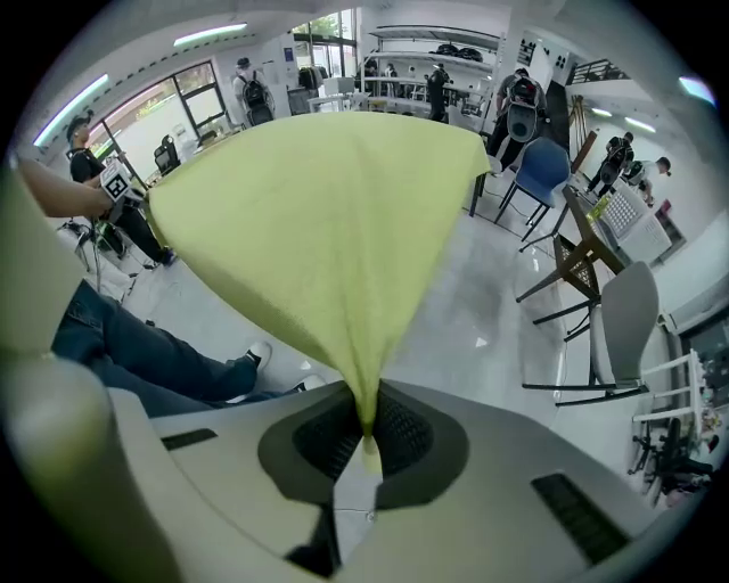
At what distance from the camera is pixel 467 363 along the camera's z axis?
0.873 m

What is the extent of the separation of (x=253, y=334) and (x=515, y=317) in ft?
5.717

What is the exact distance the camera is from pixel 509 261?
118.6 cm

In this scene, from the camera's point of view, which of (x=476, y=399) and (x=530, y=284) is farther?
(x=530, y=284)

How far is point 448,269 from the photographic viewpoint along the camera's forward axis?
1.157 meters

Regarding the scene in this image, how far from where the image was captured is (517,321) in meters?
0.962

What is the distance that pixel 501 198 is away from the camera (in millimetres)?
1605

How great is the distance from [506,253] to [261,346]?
193.7 centimetres

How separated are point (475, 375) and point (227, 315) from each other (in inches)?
64.85

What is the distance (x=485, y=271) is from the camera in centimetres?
114.3

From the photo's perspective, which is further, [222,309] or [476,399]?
[222,309]

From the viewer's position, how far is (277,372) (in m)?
0.869

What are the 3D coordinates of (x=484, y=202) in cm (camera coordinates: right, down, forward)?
(126.3, -102.7, 154.5)

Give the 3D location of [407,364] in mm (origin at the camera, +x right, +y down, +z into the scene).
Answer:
(208, 375, 892)

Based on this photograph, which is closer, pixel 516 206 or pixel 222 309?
pixel 222 309

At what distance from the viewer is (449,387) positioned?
82.5cm

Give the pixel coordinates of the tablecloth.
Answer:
(319, 239)

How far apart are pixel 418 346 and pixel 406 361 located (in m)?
0.111
